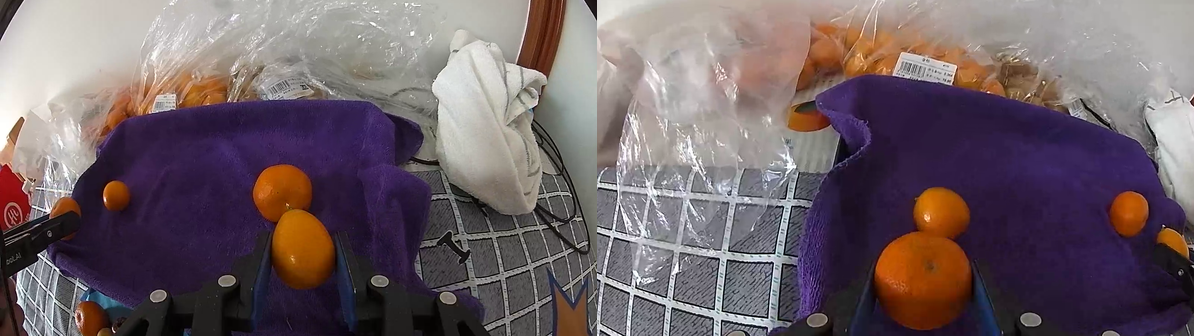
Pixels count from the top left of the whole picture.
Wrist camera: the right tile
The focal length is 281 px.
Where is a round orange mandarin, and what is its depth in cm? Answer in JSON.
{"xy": [923, 280], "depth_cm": 10.1}
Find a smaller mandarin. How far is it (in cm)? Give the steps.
Location: (940, 212)
Opposite edges: (914, 207), (970, 218)
Apparent span = sqrt((970 - 914)^2 + (218 - 207)^2) = 57 px
Physical span: about 3.4 cm
Distance from the camera = focal length * physical span / apparent span = 281 * 3.4 / 57 = 16.8 cm
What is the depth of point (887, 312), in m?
0.105
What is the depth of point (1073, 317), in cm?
16.6
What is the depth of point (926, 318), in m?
0.101
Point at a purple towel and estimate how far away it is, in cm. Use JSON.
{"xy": [1009, 153], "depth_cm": 23.8}
